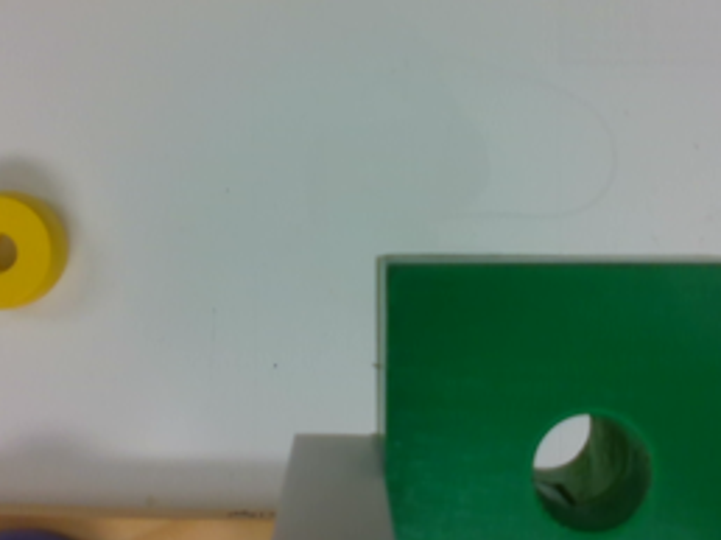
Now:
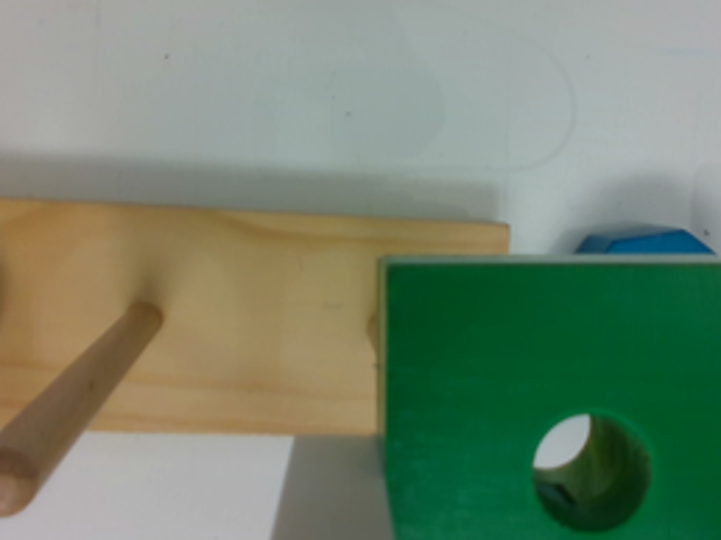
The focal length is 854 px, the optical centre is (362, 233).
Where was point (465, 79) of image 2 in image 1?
hidden
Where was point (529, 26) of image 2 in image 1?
hidden
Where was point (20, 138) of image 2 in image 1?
[142, 445]
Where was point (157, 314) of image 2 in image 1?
out of view
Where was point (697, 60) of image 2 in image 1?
out of view
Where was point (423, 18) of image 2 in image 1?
hidden
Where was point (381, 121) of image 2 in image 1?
hidden
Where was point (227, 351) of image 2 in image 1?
out of view
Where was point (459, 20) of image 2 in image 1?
hidden
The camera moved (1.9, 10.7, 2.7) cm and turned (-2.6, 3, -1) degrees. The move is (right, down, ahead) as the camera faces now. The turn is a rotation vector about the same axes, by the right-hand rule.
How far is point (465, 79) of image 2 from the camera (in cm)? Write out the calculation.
Same point in image 1: hidden, so can't triangulate
Depth by eye ≈ 34.4 cm
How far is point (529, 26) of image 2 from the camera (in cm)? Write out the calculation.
Same point in image 1: hidden, so can't triangulate
Depth by eye ≈ 34.5 cm
